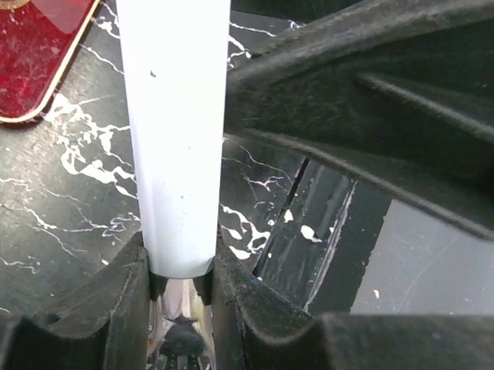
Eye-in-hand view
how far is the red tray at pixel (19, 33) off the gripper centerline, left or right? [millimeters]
Left: 146 mm
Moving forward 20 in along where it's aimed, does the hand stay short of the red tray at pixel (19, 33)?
No
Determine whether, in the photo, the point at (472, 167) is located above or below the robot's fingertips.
Above
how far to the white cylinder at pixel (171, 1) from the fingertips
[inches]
3.7 in
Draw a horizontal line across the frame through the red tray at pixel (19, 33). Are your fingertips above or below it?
Below
